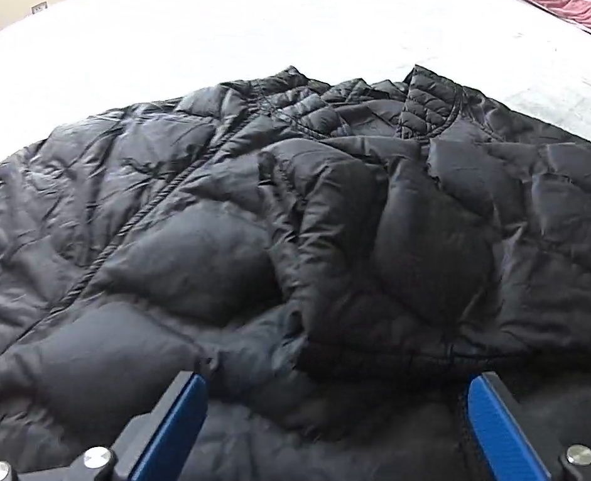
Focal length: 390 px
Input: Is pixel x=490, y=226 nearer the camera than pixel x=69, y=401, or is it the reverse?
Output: pixel x=69, y=401
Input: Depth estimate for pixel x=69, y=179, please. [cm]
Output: 20.9
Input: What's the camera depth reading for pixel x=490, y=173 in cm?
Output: 22.1
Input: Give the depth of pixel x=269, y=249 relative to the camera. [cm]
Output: 18.3
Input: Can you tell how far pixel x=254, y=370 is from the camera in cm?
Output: 14.1
